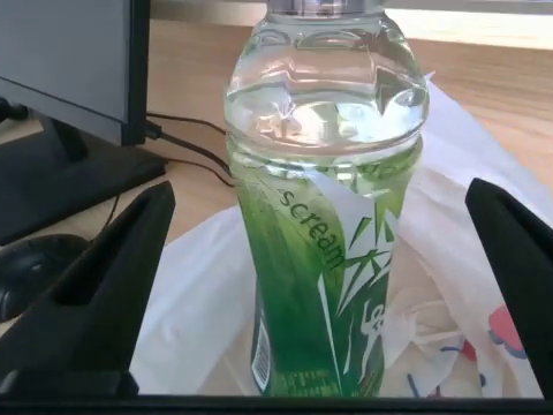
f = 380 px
how far away is the surface at x=66, y=257 from the camera in this shot
In cm, please. About 27.3 cm from the camera.
how far away is the surface at x=12, y=384 from the camera in this shot
In cm, please. About 5.9 cm from the camera.
how far away is the surface at x=67, y=241 from the camera in this shot
In cm, please. About 28.8 cm from the camera.
how far away is the surface at x=133, y=112 from the camera in this shot
In cm, please. About 22.6 cm from the camera.
how far away is the surface at x=452, y=291 from the camera in this shot
In cm, please. About 19.8 cm from the camera.
